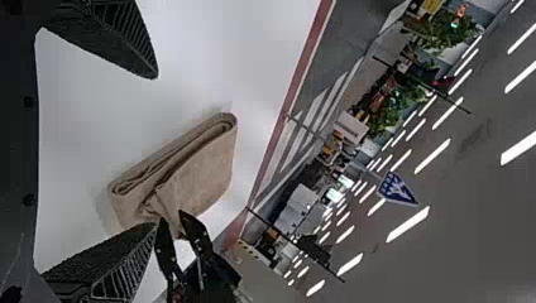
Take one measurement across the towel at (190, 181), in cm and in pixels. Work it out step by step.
Actual size ≈ 20.6 cm
Edges: (122, 225), (233, 154)
Size in pixels = sqrt((233 - 122)^2 + (225 - 154)^2) = 132 px
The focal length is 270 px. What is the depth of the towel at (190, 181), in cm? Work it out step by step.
Depth = focal length * actual size / size in pixels = 270 * 20.6 / 132 = 42.1 cm
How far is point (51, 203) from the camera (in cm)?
27.0
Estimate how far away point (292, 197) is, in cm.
888.5
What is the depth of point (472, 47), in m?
9.370
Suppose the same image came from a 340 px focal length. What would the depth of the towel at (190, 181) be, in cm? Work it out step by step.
Depth = focal length * actual size / size in pixels = 340 * 20.6 / 132 = 53.1 cm
